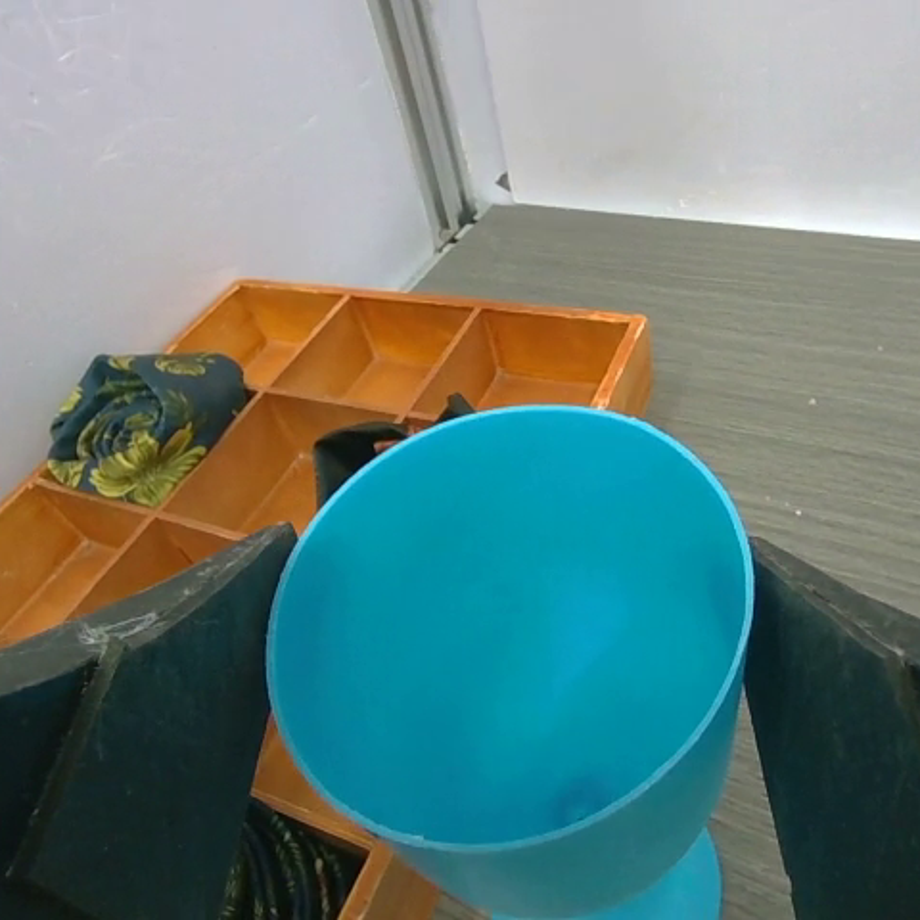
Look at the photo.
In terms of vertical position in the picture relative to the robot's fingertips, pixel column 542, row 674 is further down.
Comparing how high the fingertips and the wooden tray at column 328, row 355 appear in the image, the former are lower.
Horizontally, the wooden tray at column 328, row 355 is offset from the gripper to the left.
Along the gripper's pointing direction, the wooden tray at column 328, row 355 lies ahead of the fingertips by 22.6 cm.
